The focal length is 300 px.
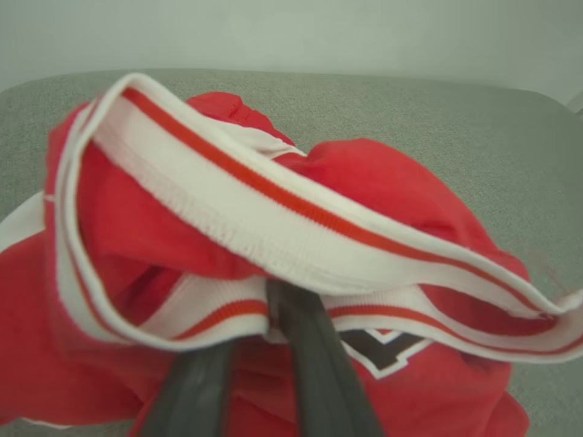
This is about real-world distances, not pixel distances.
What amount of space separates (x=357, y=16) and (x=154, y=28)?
225mm

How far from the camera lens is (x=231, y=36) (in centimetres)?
33.2

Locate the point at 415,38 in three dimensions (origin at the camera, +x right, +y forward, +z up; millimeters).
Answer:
(161, 413, 236)

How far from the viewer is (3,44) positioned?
257mm

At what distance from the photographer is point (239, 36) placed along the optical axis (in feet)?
1.098

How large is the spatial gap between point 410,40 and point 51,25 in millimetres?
407

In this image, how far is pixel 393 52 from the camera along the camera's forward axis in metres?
0.424

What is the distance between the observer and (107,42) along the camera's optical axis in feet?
0.964

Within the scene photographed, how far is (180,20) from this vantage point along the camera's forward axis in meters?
0.301

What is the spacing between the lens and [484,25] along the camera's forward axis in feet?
1.396

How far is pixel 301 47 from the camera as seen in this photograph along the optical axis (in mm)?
370

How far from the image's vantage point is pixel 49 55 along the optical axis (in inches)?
11.14

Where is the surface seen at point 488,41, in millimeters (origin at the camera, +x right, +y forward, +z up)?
(283, 452, 255)

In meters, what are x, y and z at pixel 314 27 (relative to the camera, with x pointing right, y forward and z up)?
(0.025, 0.353, 0.217)
